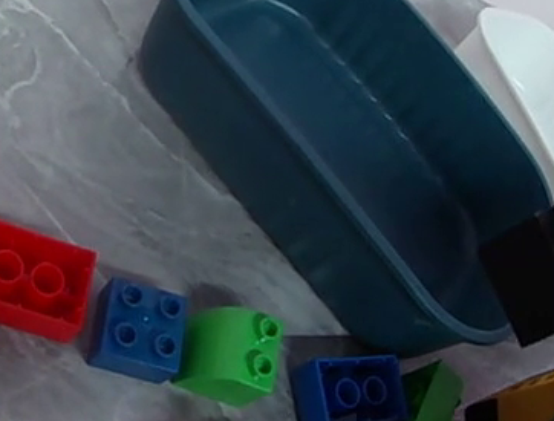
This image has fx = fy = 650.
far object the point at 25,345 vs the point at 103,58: the point at 103,58
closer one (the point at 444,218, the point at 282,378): the point at 282,378
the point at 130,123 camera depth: 30 centimetres
